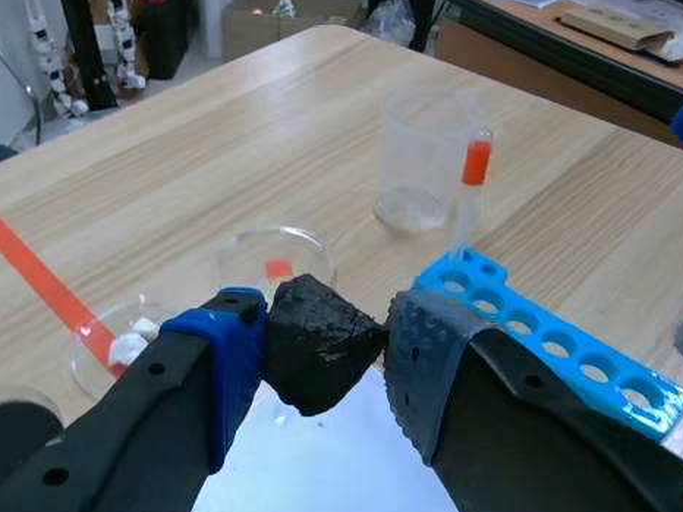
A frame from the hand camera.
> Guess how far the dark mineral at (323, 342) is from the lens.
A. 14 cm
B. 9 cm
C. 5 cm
A
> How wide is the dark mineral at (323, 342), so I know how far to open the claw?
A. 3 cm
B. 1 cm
A
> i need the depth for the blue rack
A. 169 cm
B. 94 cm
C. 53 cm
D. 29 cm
D
